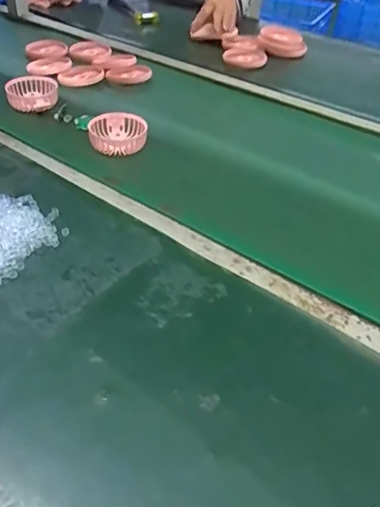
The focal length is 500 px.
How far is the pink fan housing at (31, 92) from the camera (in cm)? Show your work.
Opposite edges: (5, 93), (58, 93)
Actual span ≈ 9.3 cm
Span in pixels = 58 - 5 = 53 px
Distance = focal length * actual span / span in pixels = 500 * 9.3 / 53 = 87.7 cm
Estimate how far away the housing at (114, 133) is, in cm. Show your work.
Opposite edges: (87, 133), (147, 133)
Actual span ≈ 9.3 cm
Span in pixels = 147 - 87 = 60 px
Distance = focal length * actual span / span in pixels = 500 * 9.3 / 60 = 77.5 cm
